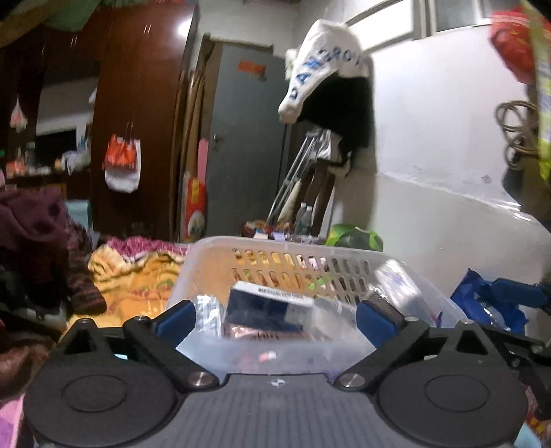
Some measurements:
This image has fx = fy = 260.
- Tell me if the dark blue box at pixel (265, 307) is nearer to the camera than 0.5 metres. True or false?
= true
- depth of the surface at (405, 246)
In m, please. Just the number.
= 0.97
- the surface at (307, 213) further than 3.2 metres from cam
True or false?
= false
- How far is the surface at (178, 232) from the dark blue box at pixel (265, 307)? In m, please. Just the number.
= 2.37
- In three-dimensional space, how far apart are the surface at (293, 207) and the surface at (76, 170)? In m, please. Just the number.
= 1.99
